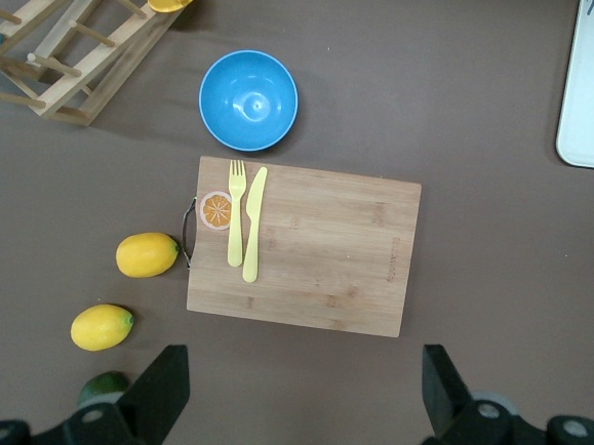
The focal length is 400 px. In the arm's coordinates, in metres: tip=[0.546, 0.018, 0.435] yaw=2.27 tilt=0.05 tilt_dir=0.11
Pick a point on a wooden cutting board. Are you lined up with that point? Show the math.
Wooden cutting board: pixel (335, 230)
Where the gripper would land: (332, 209)
Error right in the image ≈ 0.005 m
Error up in the image ≈ -0.031 m
Image right, in the arm's axes = (cos(yaw), sin(yaw)) = (cos(2.27), sin(2.27)) = (-0.644, 0.765)
Image up, in the arm's axes = (-sin(yaw), cos(yaw)) = (-0.765, -0.644)
Move = error right × image right + error up × image up = 0.005 × (-0.644, 0.765) + (-0.031) × (-0.765, -0.644) = (0.020, 0.024) m
Goal = tip + move = (0.546, 0.018) + (0.020, 0.024) = (0.566, 0.042) m
Length of the move = √(0.020² + 0.024²) = 0.031 m
Lined up (within 0.02 m)? 0.031 ≥ 0.02, so no
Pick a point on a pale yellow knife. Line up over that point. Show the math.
Pale yellow knife: pixel (253, 203)
Where the gripper would land: (332, 209)
Error right in the image ≈ -0.115 m
Error up in the image ≈ 0.011 m
Image right, in the arm's axes = (cos(yaw), sin(yaw)) = (cos(2.27), sin(2.27)) = (-0.644, 0.765)
Image up, in the arm's axes = (-sin(yaw), cos(yaw)) = (-0.765, -0.644)
Move = error right × image right + error up × image up = -0.115 × (-0.644, 0.765) + 0.011 × (-0.765, -0.644) = (0.066, -0.095) m
Goal = tip + move = (0.546, 0.018) + (0.066, -0.095) = (0.612, -0.077) m
Length of the move = √(0.066² + (-0.095)²) = 0.116 m
Lined up before the move (within 0.02 m)? 0.116 ≥ 0.02, so no
